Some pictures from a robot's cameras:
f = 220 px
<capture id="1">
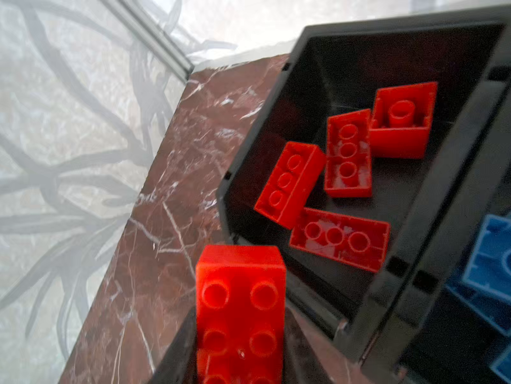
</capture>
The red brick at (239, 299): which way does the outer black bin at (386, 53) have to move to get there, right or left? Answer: Left.
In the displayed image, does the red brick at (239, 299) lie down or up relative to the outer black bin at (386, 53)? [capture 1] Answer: Down.
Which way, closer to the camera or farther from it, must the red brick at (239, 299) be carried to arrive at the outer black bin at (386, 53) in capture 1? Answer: Farther.
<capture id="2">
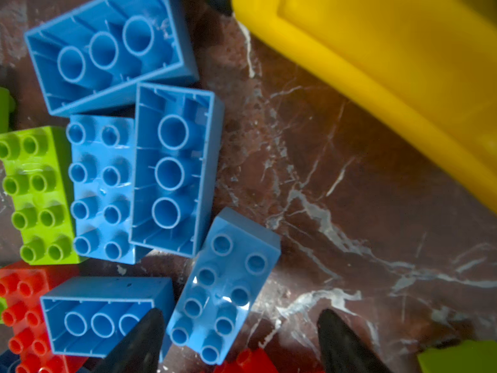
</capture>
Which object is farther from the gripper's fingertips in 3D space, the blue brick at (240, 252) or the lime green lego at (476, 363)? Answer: The lime green lego.
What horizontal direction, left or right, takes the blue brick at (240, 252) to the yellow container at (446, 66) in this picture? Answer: Right.
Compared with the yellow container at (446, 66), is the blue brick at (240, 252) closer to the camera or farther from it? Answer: Farther.
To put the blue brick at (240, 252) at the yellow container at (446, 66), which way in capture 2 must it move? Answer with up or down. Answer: Up.
